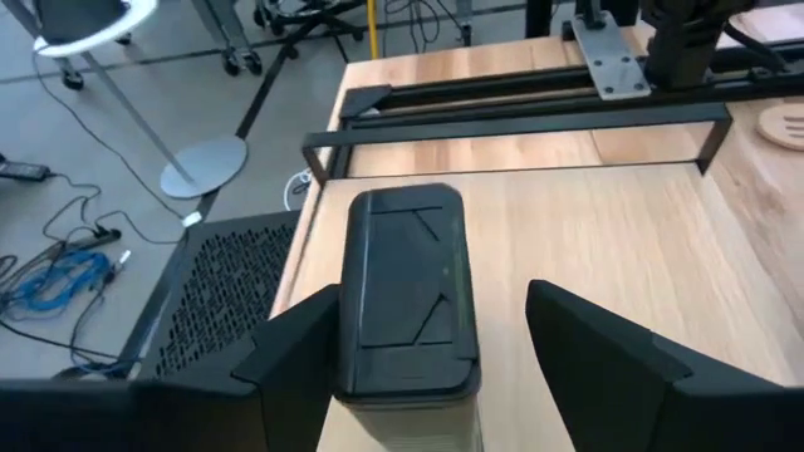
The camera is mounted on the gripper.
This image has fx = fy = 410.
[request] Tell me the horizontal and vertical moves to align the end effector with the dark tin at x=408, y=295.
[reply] left: 0.9 centimeters, then up: 1.2 centimeters
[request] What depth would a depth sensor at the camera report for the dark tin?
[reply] 8.8 centimeters
